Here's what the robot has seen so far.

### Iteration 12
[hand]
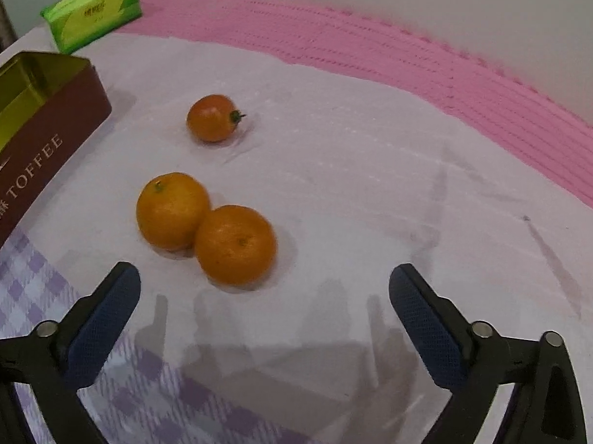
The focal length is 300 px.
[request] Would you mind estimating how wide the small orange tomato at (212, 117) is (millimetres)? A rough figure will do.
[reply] 35 mm

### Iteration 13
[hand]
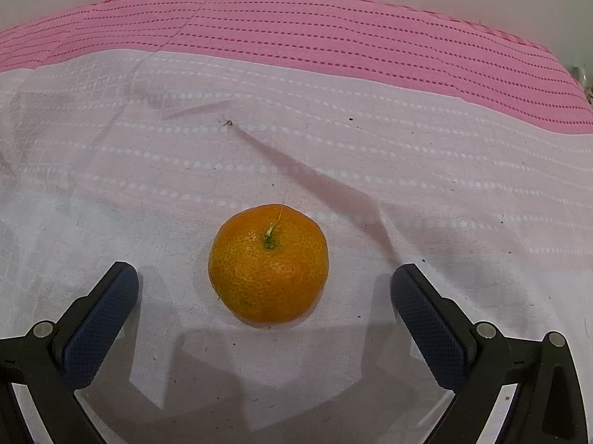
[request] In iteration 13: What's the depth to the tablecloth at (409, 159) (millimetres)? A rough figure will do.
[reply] 146 mm
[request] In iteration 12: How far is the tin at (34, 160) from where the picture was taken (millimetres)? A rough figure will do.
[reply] 172 mm
